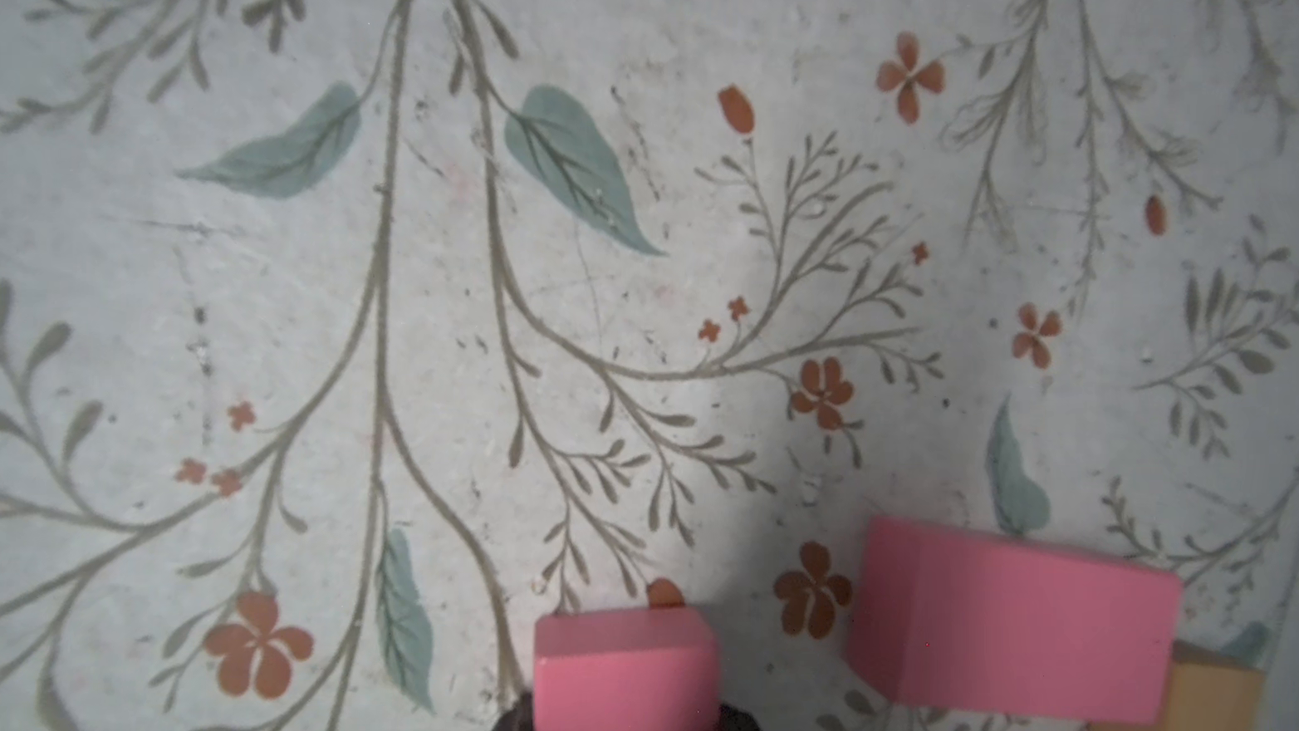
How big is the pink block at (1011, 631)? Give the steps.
Actual size ≈ 6.3 cm
Edges: (855, 602), (1168, 662)
Size in pixels = √((1168 − 855)² + (662 − 602)²) = 319 px
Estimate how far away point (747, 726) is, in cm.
8.8
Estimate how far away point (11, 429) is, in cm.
8.0
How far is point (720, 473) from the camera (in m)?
0.103
